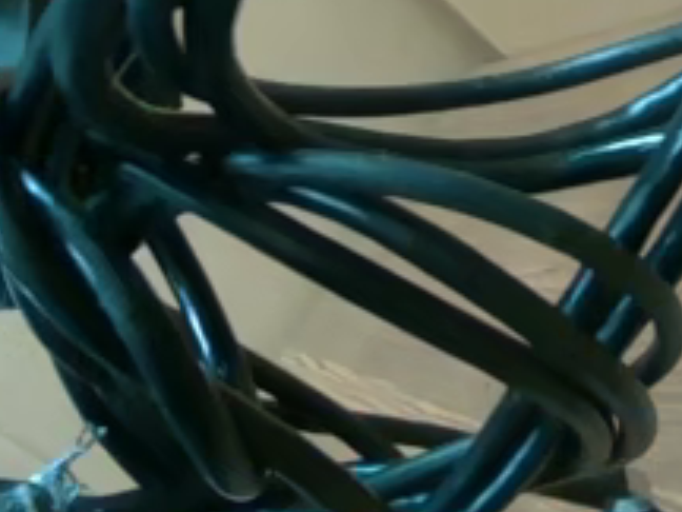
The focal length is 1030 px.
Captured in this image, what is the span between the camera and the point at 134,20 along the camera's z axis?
0.302ft

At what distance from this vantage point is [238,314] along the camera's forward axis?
1.073m

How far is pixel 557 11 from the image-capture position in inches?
37.22

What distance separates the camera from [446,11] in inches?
45.12

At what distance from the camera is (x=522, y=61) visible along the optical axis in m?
1.048

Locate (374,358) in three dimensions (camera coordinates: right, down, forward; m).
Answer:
(0.028, 0.085, 0.881)

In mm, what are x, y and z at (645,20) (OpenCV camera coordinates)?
(263, -204, 869)

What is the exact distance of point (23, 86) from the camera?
0.105m

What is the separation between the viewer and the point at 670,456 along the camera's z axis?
1.722ft

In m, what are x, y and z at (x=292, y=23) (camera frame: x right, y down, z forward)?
(-0.053, -0.252, 1.093)

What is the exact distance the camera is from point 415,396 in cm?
77.7

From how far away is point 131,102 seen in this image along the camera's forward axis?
101mm

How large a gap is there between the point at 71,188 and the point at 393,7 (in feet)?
3.479
